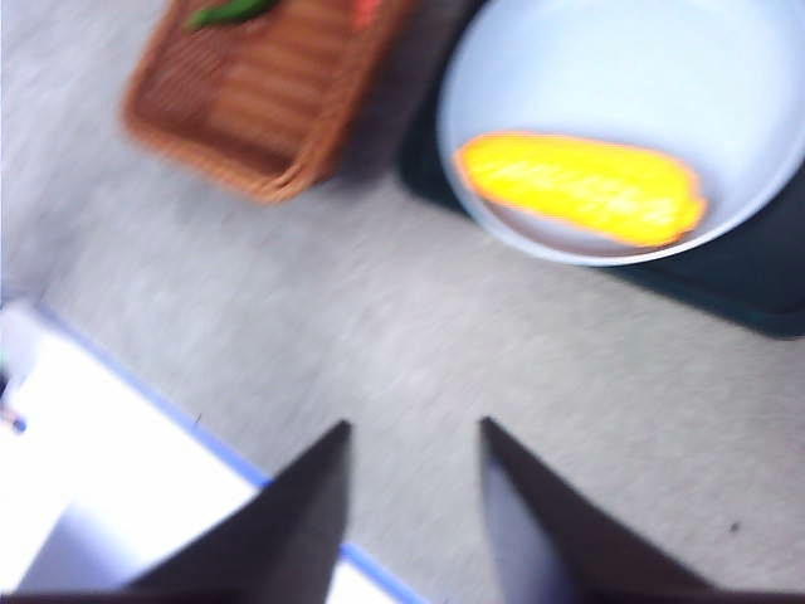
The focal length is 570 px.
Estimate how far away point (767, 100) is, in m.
0.302
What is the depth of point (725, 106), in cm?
31.5
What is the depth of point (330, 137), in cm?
35.1
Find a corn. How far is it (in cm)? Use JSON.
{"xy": [579, 190], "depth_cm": 30.1}
